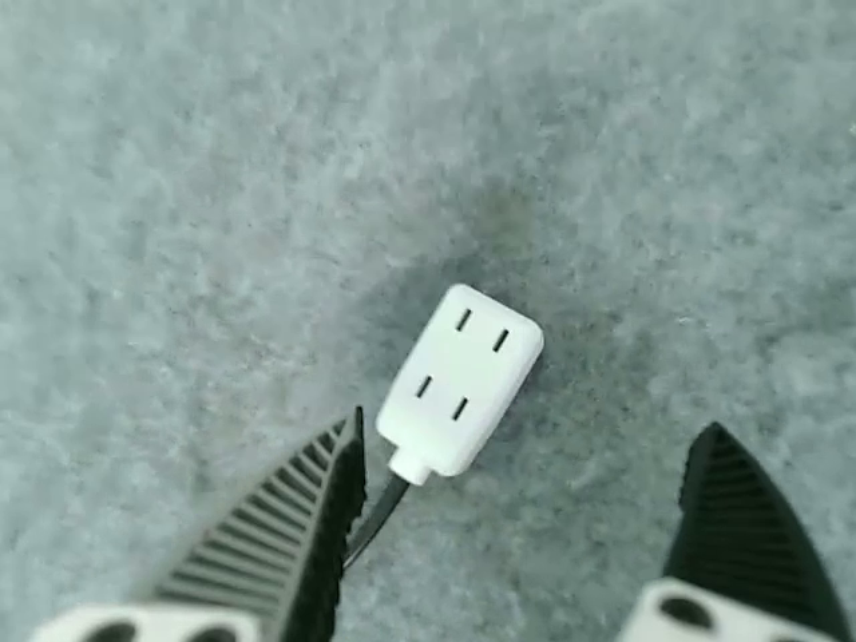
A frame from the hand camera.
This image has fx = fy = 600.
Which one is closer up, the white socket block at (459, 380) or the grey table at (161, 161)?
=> The white socket block is closer.
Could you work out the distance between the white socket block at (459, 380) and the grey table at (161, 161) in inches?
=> Close to 6 in.
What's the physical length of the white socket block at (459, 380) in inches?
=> I make the white socket block at (459, 380) about 2 in.
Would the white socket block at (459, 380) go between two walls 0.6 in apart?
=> no
